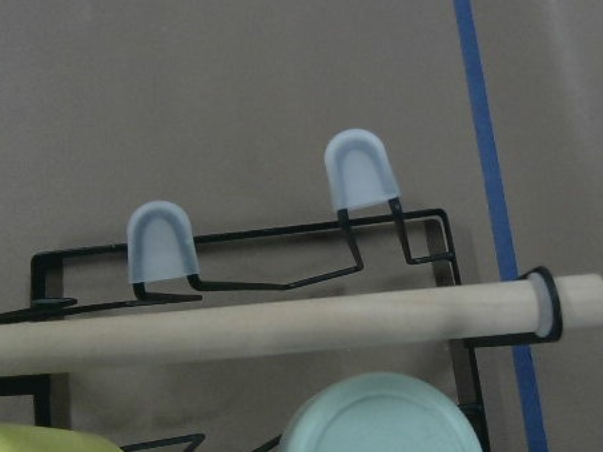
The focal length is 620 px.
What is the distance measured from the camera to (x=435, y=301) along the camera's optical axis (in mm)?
158

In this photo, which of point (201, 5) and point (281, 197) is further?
point (201, 5)

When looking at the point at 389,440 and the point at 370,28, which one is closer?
the point at 389,440

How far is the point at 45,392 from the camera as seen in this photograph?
34.1cm

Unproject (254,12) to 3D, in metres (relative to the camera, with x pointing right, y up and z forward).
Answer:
(-0.029, 0.133, 0.388)

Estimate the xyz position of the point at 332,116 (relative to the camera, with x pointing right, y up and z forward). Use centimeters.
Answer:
(1.8, 6.5, 36.7)

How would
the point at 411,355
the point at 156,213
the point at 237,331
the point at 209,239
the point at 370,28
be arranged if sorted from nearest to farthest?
the point at 237,331, the point at 156,213, the point at 411,355, the point at 209,239, the point at 370,28

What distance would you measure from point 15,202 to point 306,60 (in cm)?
19.1

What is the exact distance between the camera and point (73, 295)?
355 millimetres

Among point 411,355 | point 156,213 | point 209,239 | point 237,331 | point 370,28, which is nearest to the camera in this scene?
point 237,331

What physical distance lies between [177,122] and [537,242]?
0.22m

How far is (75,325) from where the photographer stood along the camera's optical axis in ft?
0.55

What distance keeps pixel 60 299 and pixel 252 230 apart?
0.363 ft

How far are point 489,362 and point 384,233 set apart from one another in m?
0.09

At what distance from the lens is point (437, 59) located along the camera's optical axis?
369 millimetres

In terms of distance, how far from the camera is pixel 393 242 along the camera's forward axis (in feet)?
1.13

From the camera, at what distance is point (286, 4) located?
0.39m

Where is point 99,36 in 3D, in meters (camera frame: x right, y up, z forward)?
(-0.125, 0.118, 0.394)

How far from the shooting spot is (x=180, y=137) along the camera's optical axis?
1.226 ft

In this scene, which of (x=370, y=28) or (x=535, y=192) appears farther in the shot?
(x=370, y=28)

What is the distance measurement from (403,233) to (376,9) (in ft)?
0.47

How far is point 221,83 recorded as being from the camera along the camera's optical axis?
37.9cm

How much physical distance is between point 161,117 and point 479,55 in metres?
0.20
